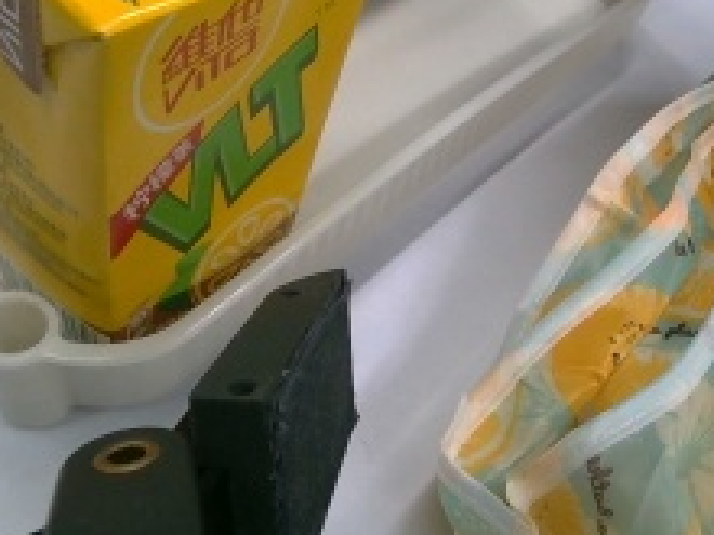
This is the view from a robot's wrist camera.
Q: what depth is the yellow drink carton at (131, 134) at
(Unit: inches)
A: about 4.9 inches
Q: Which object, the spot at pixel (95, 192) or the spot at pixel (365, 374), has more distance to the camera?
A: the spot at pixel (365, 374)
Q: Is it the case that the spot at pixel (368, 290) is closer to the camera than the spot at pixel (17, 491)? (Y/N)
A: N
Q: Camera-to-spot at pixel (150, 53) range (inches)?
A: about 4.4 inches
Q: I'd like the distance from the camera to the spot at pixel (569, 241). (Unit: inches)
A: about 7.6 inches
Q: Give me the depth of the spot at pixel (355, 475). (Unit: inches)
A: about 7.4 inches
